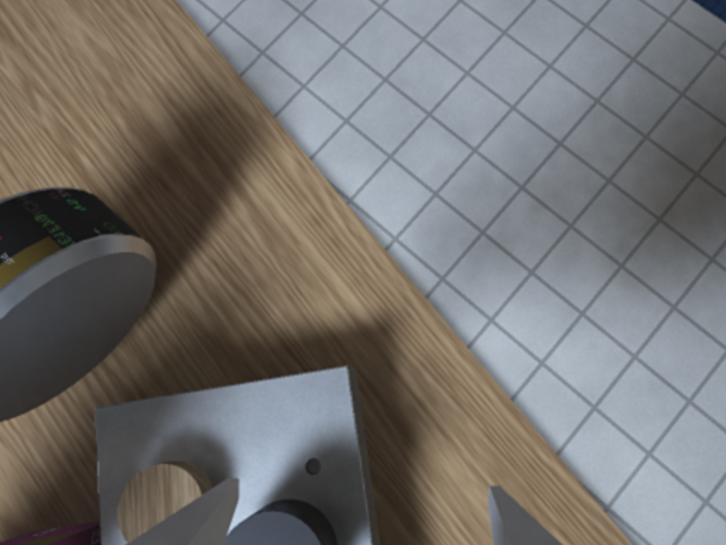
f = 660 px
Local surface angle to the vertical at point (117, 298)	0 degrees
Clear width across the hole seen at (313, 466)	0.6 cm
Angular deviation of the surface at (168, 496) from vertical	90 degrees
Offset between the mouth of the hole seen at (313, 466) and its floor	0.5 cm
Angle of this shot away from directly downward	12 degrees
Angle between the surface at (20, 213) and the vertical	51 degrees
